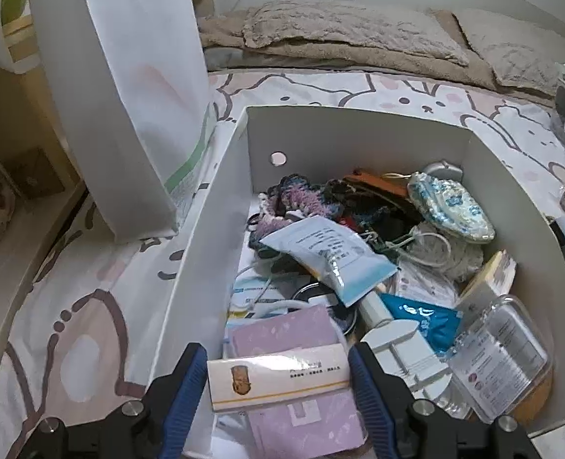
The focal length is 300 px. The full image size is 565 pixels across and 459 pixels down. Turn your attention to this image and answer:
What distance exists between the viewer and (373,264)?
21.3cm

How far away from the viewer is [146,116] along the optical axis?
0.25 metres

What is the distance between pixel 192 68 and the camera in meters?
0.32

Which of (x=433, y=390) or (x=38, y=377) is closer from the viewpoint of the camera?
(x=433, y=390)

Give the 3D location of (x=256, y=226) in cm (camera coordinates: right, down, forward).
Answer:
(-2.7, -0.4, 31.0)

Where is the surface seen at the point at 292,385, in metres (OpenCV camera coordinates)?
(0.004, 0.055, 0.097)

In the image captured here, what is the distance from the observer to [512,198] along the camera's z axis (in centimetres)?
22.2

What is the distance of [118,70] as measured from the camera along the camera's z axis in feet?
0.67

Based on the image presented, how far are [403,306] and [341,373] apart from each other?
0.385ft

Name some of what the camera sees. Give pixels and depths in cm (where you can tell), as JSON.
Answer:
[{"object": "lilac pouch", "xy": [298, 407]}, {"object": "wooden shelf", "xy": [53, 232], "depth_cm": 32.1}, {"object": "white cardboard container", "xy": [357, 137], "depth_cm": 31.6}]

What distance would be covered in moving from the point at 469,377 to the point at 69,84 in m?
0.39

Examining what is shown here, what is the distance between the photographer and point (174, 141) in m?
0.29

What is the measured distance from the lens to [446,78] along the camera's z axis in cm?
71.8

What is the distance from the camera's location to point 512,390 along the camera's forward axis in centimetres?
14.3

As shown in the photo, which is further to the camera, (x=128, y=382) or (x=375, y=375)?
(x=128, y=382)

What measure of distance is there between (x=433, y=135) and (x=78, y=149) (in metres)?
0.37

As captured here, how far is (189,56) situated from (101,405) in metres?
0.37
